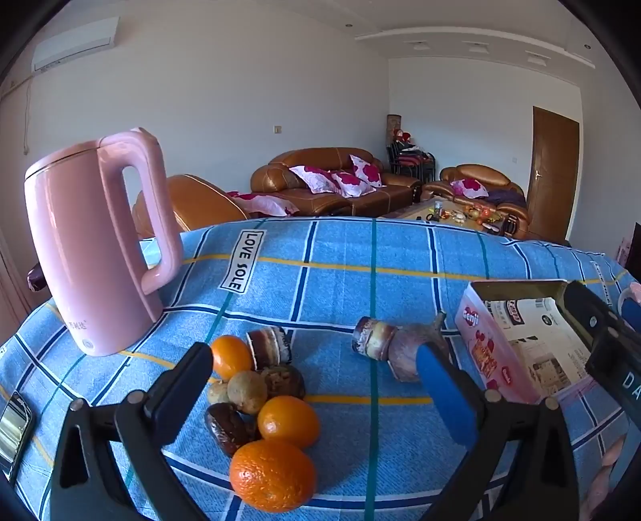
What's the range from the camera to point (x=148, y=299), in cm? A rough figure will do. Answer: roughly 23 centimeters
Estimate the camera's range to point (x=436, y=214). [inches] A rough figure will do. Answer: roughly 62 inches
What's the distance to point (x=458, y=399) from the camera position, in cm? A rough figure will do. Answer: roughly 7 centimeters
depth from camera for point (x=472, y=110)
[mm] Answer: roughly 2686 millimeters
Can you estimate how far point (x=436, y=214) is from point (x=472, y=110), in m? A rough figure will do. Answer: roughly 3.02 meters
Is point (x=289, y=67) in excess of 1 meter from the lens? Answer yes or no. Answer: yes
